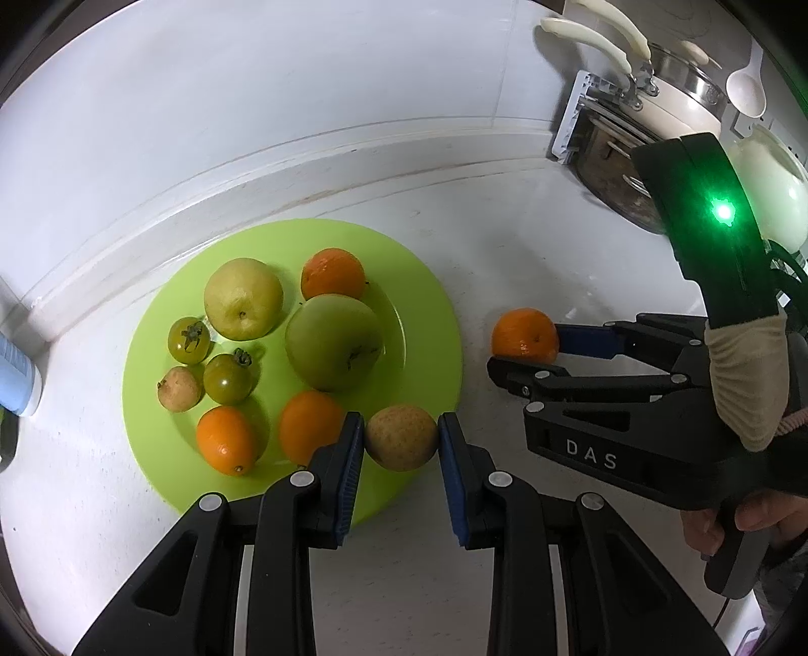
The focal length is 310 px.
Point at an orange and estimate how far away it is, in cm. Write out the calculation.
Pixel: (332, 269)
Edges: (301, 273), (364, 273)
Apparent size = 364 - 301 = 63 px
True size ≈ 3.7 cm
Depth = focal length · true size / apparent size = 310 · 3.7 / 63 = 18.2 cm
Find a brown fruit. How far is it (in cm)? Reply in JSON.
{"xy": [178, 390], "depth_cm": 13.7}
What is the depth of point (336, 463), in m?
0.084
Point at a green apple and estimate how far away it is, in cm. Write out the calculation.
Pixel: (335, 342)
Edges: (304, 381), (361, 301)
Apparent size = √((361 - 304)² + (381 - 301)²) = 98 px
True size ≈ 4.7 cm
Depth = focal length · true size / apparent size = 310 · 4.7 / 98 = 14.9 cm
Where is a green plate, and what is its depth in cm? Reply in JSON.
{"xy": [419, 370], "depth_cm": 16.9}
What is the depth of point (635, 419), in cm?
7.4
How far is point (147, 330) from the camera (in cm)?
16.4
